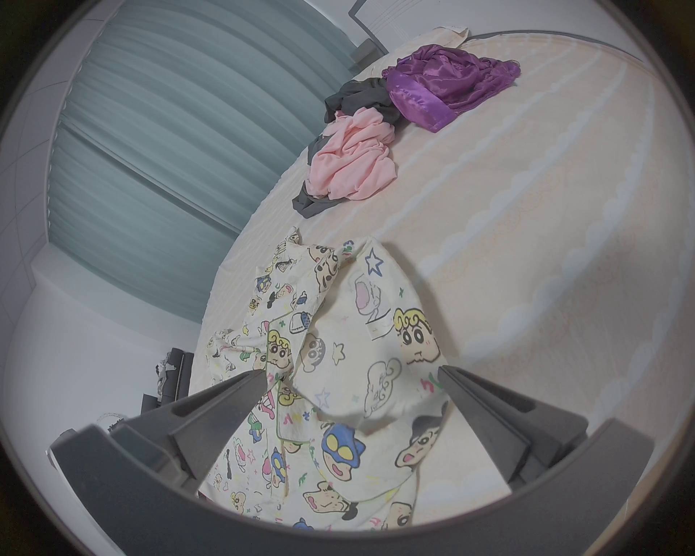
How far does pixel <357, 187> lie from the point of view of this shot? 24.8 cm
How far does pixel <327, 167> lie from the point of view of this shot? 25.3 cm
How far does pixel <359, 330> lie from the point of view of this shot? 17.2 cm
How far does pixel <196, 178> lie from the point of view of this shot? 109.3 cm
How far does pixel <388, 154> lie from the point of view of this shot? 28.0 cm
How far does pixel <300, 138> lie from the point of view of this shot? 114.8 cm
